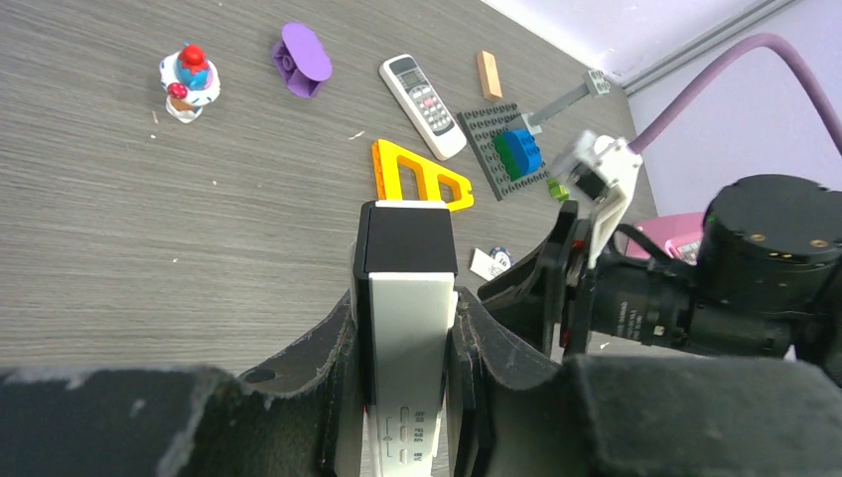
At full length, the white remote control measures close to 13 cm.
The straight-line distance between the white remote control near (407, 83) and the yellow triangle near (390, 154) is 11 cm.
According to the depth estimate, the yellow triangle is 46 cm from the camera.
